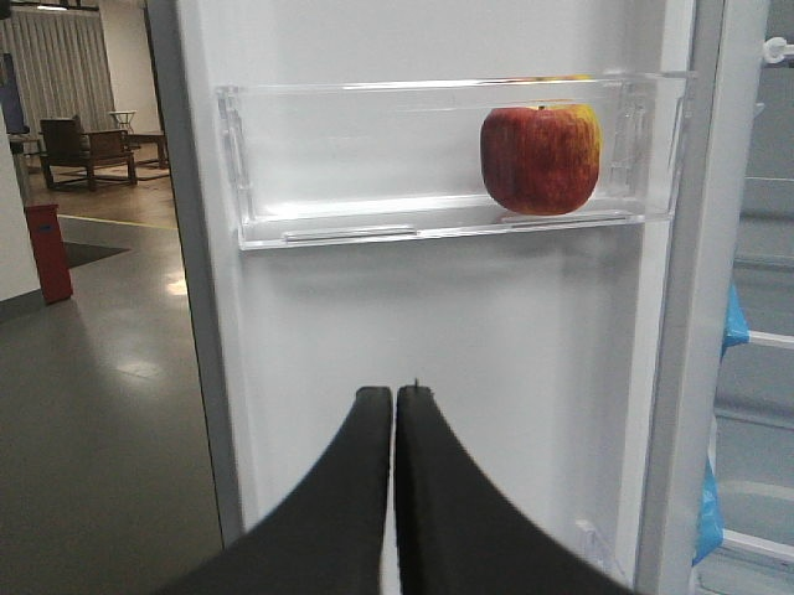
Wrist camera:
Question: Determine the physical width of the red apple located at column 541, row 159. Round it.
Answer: About 7 cm.

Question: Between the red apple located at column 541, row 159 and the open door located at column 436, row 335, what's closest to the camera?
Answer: That would be the red apple.

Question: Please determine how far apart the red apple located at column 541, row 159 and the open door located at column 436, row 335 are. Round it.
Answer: ~17 cm

